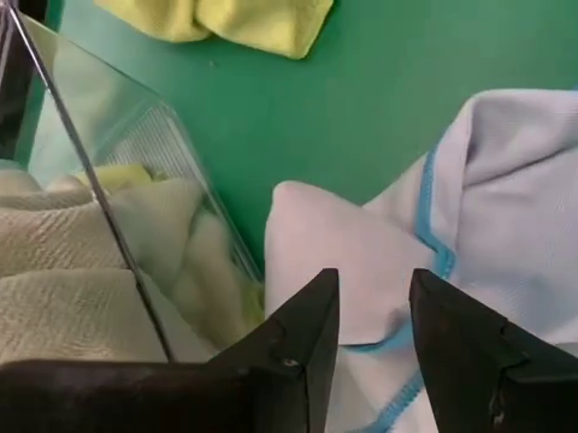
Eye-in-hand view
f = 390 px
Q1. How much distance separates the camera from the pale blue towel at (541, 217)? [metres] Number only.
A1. 0.151

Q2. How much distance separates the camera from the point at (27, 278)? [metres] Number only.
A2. 0.113

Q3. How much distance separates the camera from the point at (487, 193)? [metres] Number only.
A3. 0.168

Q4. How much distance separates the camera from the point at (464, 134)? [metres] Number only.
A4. 0.167

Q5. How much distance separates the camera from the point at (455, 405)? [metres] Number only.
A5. 0.070

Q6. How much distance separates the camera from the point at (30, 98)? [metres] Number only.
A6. 0.352

